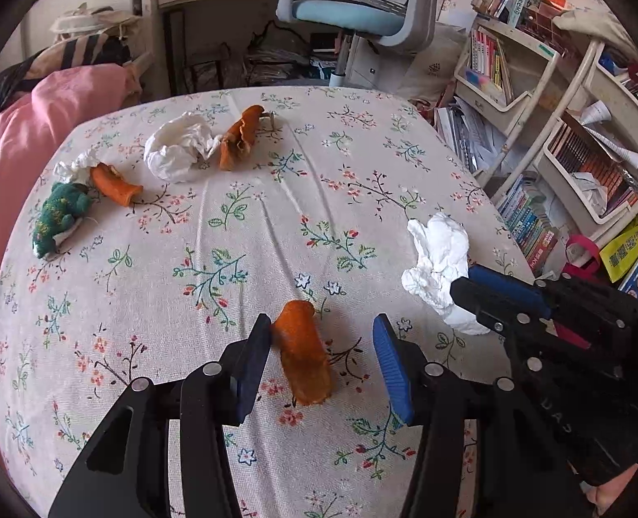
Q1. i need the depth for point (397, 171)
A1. Roughly 21 cm.

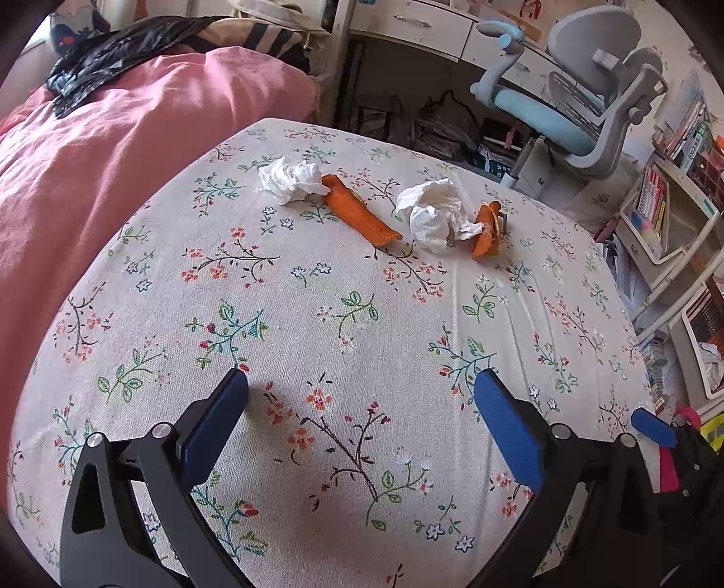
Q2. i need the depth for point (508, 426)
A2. Roughly 8 cm.

